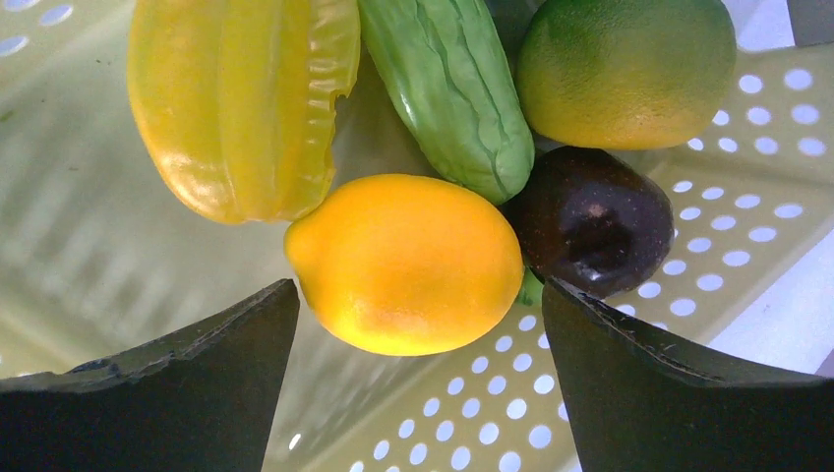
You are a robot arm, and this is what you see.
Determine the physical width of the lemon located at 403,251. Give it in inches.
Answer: approx. 3 inches
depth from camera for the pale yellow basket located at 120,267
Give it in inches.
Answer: approx. 6 inches
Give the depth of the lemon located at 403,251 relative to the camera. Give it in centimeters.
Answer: approx. 13 centimeters
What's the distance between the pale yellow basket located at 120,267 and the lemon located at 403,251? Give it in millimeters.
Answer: approx. 111 millimeters
